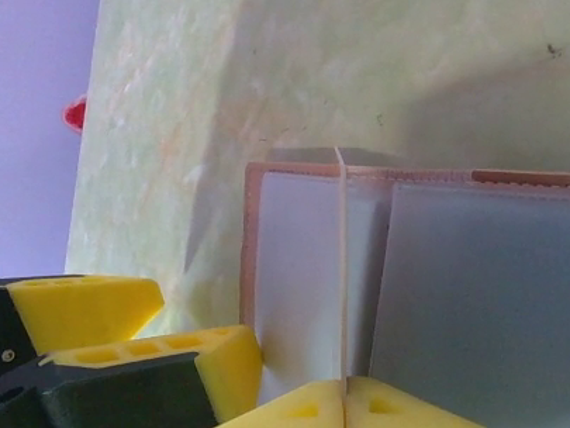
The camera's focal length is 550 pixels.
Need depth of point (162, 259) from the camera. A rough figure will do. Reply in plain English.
Its depth is about 12 inches.
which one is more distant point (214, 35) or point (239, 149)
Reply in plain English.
That's point (214, 35).
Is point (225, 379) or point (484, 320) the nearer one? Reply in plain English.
Should be point (484, 320).
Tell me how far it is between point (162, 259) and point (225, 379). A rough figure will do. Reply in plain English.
roughly 6 inches
